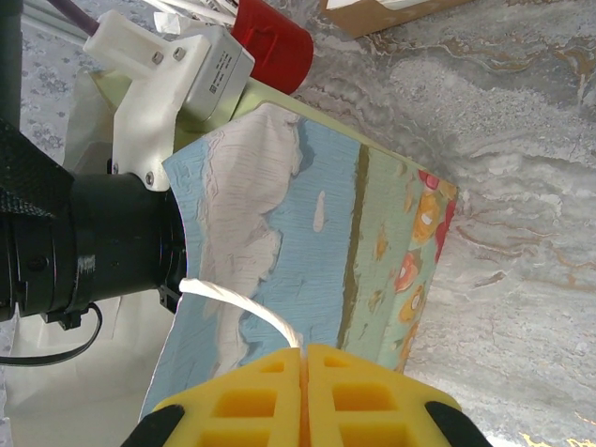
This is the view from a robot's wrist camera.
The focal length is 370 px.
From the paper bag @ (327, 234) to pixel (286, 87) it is 325 mm.
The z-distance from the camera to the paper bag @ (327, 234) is 183 mm.
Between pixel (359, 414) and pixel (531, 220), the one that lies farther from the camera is pixel (531, 220).
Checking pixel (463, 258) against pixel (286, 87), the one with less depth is pixel (463, 258).
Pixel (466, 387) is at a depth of 291 mm.
